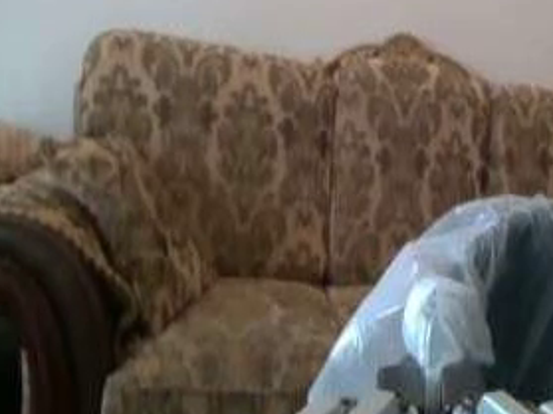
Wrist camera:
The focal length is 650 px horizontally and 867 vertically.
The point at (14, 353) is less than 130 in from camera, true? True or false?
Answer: true
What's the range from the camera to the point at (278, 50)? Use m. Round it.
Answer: about 2.31 m
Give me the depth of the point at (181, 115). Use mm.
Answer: about 1996 mm
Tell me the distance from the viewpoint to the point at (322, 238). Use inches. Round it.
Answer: about 80 in
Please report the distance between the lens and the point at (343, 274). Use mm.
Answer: about 2019 mm
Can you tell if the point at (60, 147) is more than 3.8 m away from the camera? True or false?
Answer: false
